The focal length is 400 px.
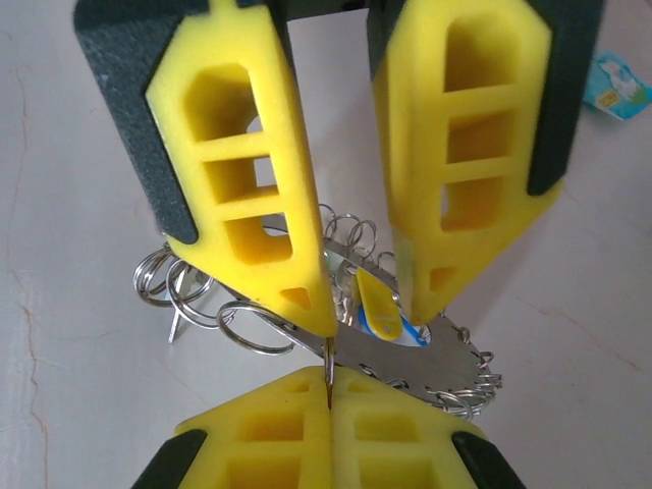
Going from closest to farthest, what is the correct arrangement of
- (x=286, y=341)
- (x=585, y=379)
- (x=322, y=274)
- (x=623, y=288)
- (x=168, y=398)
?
(x=322, y=274) < (x=168, y=398) < (x=286, y=341) < (x=585, y=379) < (x=623, y=288)

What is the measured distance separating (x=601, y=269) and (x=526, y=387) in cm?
11.5

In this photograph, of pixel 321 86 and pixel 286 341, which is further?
pixel 321 86

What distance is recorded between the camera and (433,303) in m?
0.080

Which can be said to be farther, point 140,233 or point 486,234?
point 140,233

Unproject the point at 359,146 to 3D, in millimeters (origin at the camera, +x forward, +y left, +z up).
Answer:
(279, -24, 69)

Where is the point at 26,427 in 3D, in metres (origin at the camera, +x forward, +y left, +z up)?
(0.166, 0.124, -0.076)

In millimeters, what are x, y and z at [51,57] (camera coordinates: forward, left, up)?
(255, 175, 120)

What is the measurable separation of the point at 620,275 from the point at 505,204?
0.275 meters

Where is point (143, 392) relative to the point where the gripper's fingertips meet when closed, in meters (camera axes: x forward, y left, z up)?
(0.087, 0.084, -0.034)

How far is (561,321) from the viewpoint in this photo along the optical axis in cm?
25.0

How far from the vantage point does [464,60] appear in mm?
66

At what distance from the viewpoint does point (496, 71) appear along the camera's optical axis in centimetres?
6.3

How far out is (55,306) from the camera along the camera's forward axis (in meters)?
0.189

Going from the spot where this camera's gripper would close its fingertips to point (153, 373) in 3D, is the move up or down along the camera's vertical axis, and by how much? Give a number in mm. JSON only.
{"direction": "down", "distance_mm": 26}

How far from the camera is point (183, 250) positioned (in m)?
0.071

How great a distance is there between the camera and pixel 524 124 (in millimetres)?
63

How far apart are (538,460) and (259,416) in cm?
20.1

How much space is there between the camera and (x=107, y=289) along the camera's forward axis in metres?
0.198

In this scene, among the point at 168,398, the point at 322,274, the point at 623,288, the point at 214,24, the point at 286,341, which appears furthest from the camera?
the point at 623,288

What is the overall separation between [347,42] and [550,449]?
1.042ft

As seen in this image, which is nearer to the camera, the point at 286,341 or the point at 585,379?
the point at 286,341

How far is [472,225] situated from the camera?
74 millimetres

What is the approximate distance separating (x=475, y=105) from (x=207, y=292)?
0.175m

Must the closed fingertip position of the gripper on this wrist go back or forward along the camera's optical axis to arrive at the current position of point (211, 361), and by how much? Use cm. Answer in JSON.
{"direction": "forward", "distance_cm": 10.0}

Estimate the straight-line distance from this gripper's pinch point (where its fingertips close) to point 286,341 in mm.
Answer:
113

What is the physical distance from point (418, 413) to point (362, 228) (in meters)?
0.183
